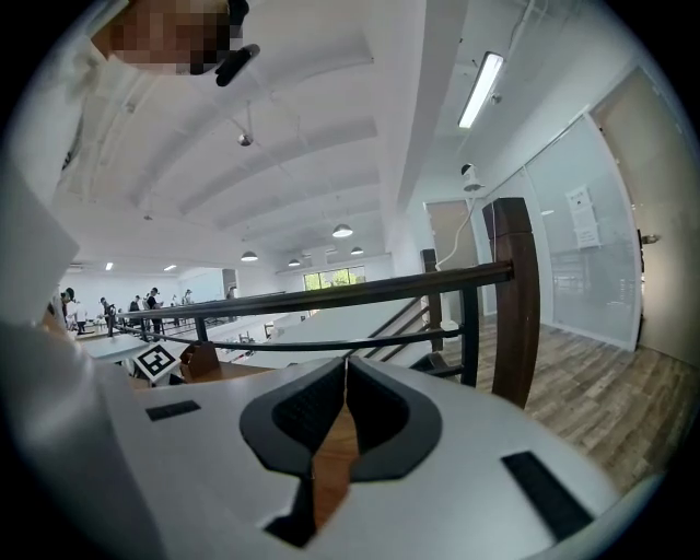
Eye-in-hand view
Less than 13 feet between the lens and the spot at pixel (266, 144)? (yes/no)
yes

Please report the distance between the lens and the spot at pixel (375, 172).
12.4 feet

Which is closest to the camera between the spot at pixel (266, 233) and the spot at pixel (352, 174)?
the spot at pixel (352, 174)

What is the depth value of the spot at pixel (253, 179)?
10.7 feet

If I'm looking through this camera, how far away is the spot at pixel (434, 211)?
9.5 feet

What's the straight distance from the spot at pixel (434, 211) over to the spot at pixel (352, 174)?
7.3 feet

distance camera the spot at pixel (345, 127)
7.9 feet

